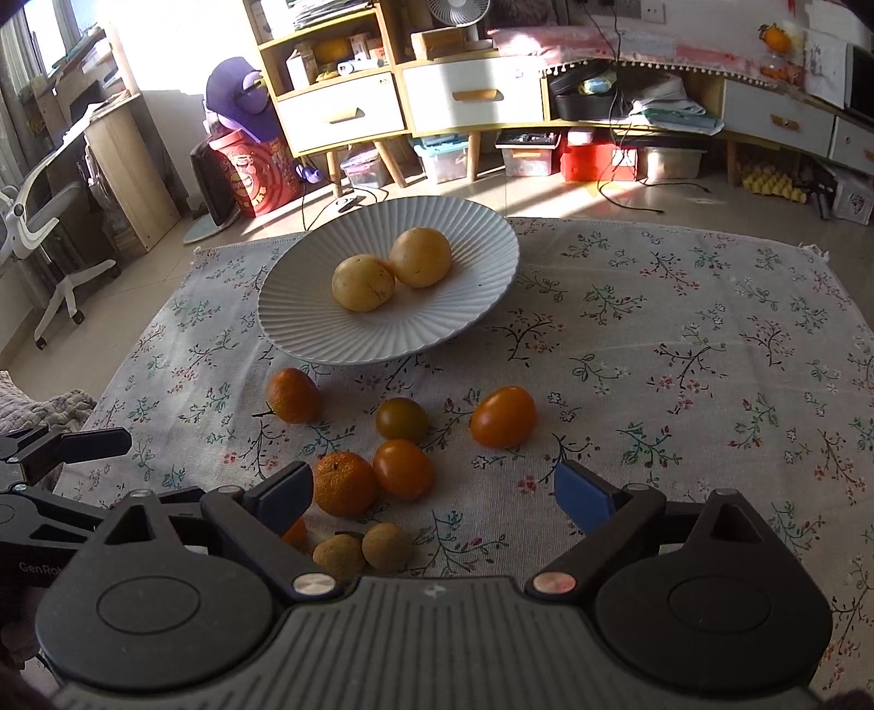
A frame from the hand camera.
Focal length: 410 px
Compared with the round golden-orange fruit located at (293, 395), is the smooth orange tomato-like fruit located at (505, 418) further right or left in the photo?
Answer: right
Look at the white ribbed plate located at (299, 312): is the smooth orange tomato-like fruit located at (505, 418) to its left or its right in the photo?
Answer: right
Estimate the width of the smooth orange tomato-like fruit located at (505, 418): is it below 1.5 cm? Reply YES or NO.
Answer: NO
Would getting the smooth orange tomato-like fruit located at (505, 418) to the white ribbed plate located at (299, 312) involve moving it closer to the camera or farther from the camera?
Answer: farther
